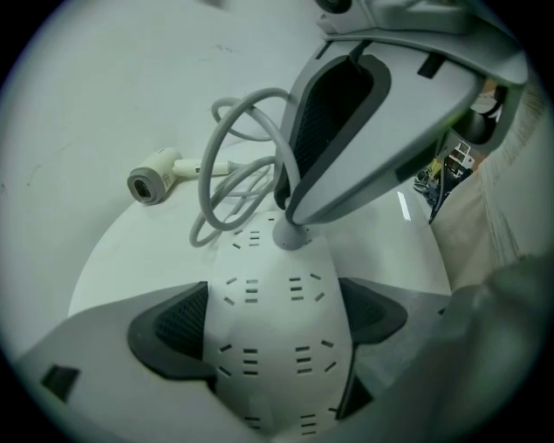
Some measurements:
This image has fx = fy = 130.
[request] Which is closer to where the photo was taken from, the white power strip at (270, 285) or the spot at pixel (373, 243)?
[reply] The white power strip at (270, 285)
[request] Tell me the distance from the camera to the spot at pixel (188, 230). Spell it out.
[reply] Six inches
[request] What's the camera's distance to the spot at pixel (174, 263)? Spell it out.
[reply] Five inches
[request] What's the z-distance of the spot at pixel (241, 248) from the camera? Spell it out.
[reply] Four inches
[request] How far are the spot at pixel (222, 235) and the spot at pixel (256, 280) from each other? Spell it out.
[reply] Two inches
